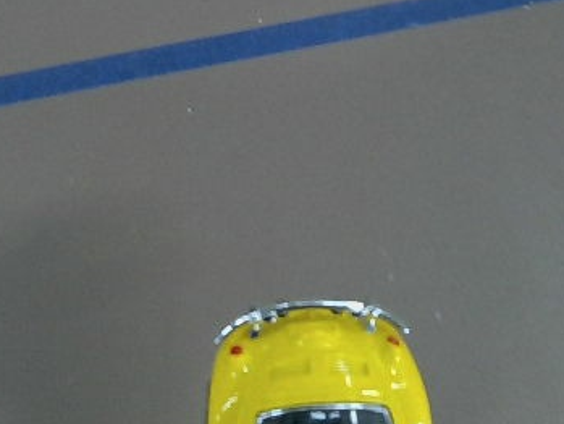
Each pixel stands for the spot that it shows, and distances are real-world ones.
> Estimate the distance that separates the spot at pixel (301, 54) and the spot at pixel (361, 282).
The spot at pixel (301, 54) and the spot at pixel (361, 282) sit about 8.1 cm from each other.
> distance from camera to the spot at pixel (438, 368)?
Along the camera's viewing axis, the spot at pixel (438, 368) is 26.1 cm out.
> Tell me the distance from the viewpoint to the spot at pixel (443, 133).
Measured from the camera, the spot at pixel (443, 133) is 25.8 cm away.
